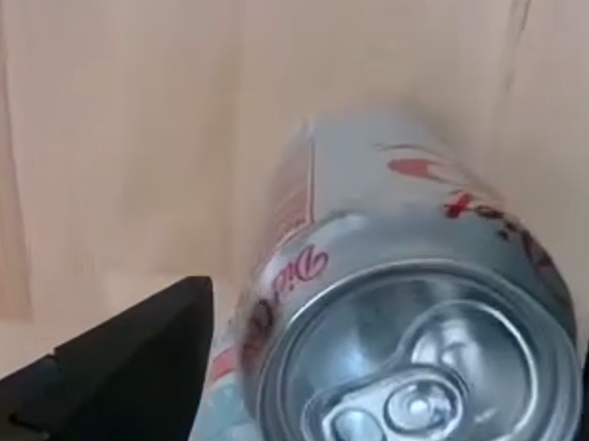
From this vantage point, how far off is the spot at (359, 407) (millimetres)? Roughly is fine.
approximately 113 millimeters

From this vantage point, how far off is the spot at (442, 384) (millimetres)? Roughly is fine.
approximately 111 millimeters

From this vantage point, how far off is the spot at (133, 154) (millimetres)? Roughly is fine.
approximately 220 millimeters

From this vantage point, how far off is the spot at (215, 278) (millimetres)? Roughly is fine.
approximately 235 millimeters

